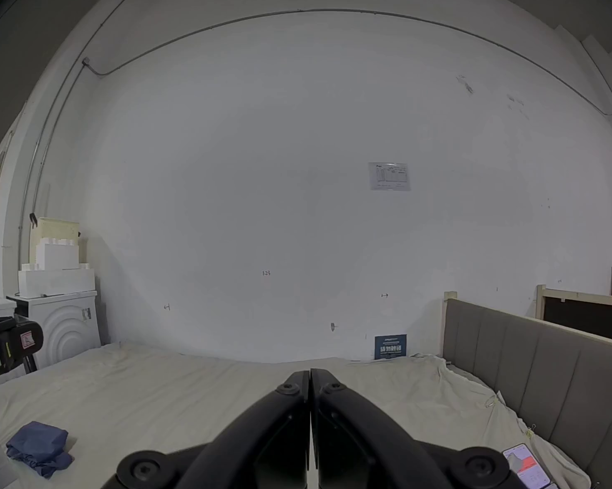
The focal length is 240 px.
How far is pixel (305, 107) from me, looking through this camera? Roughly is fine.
About 128 centimetres
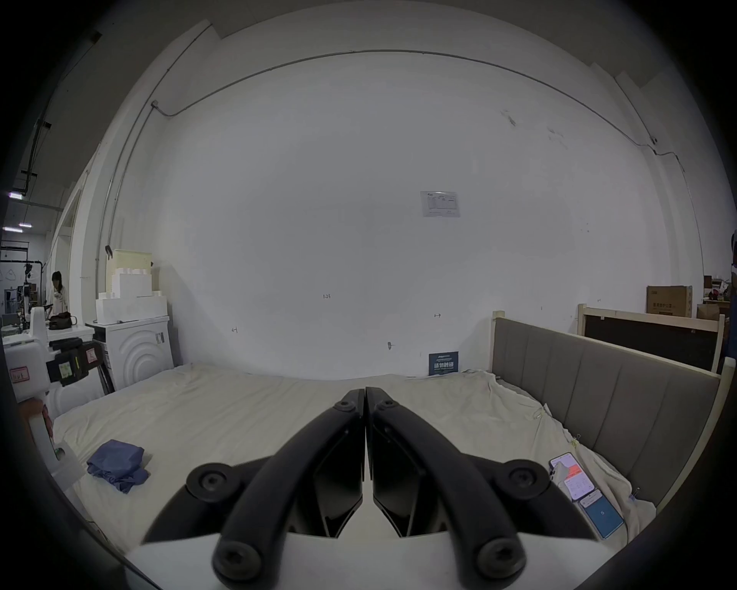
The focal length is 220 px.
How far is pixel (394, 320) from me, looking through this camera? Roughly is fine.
About 118 centimetres
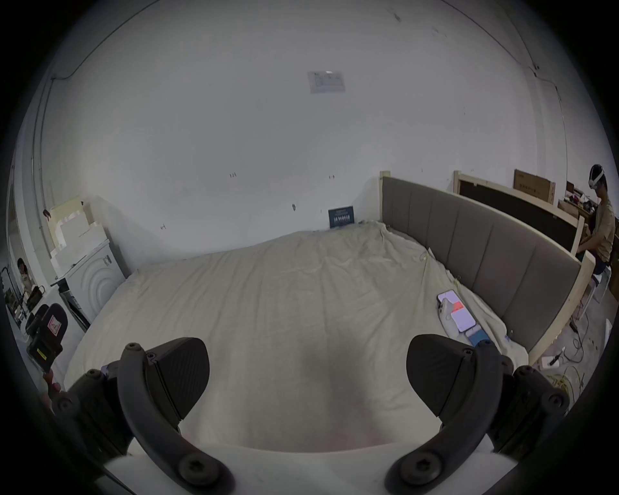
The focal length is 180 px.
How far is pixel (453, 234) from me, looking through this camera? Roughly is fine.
About 55 centimetres
